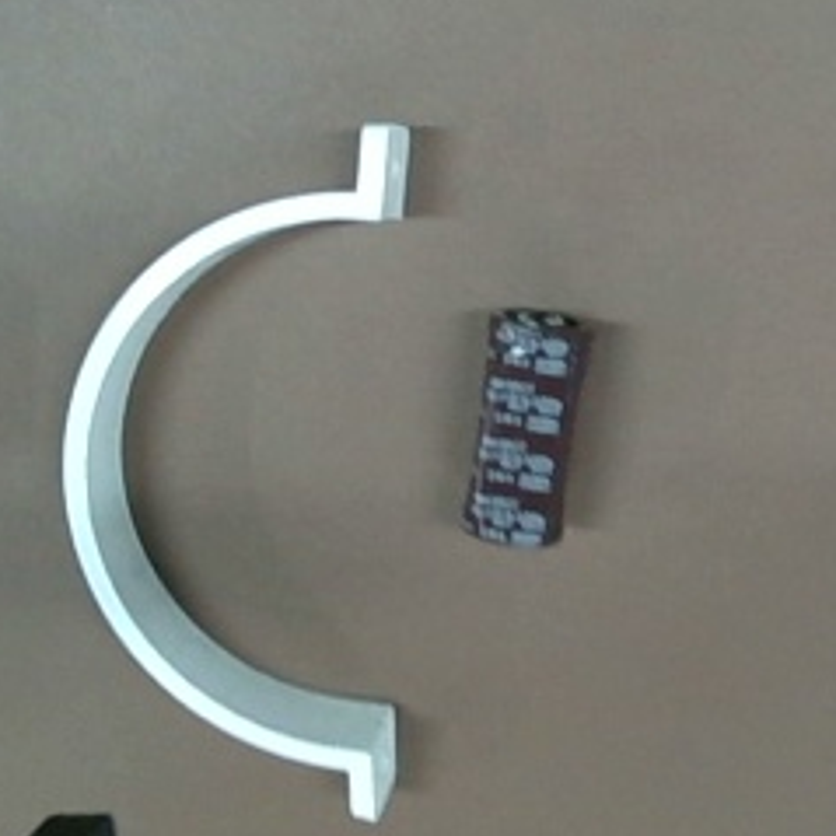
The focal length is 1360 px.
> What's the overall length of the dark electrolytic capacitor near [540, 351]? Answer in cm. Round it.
6 centimeters
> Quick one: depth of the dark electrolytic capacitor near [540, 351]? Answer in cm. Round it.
36 centimeters
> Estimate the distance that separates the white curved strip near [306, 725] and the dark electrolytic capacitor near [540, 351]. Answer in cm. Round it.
14 centimeters
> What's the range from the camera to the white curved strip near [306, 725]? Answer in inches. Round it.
16 inches
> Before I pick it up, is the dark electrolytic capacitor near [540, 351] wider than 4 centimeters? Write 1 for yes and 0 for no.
0
